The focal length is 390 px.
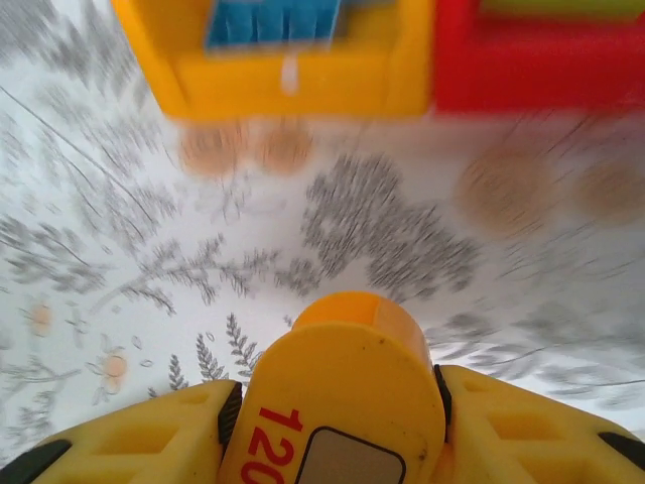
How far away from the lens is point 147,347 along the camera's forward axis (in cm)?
20.4

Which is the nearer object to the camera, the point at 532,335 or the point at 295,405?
the point at 295,405

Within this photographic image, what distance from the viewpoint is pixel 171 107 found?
7.01 inches

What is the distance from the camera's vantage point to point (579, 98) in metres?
0.140

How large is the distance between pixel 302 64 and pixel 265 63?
0.051 ft

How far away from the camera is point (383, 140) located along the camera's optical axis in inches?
7.41

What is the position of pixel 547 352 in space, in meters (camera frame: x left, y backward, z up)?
(-0.091, -0.160, -0.045)

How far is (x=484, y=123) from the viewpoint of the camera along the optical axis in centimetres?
17.8

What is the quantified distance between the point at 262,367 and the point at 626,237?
161mm

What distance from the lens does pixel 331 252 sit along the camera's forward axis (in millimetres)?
187

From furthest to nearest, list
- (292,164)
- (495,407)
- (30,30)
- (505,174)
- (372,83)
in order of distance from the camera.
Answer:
(30,30) → (292,164) → (505,174) → (372,83) → (495,407)

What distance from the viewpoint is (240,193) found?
7.98 inches

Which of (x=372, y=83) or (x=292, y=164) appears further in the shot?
(x=292, y=164)

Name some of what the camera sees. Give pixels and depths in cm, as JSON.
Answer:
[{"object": "yellow bin", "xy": [292, 97], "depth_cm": 16.4}, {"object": "rounded orange-yellow lego", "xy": [347, 372], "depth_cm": 7.2}, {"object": "red bin", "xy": [533, 70], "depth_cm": 13.6}]

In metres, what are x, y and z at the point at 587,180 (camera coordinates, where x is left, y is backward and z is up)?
(-0.111, -0.165, 0.026)

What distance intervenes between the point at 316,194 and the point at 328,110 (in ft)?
0.140

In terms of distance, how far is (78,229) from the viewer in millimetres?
224

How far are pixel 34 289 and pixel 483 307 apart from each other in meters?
0.243
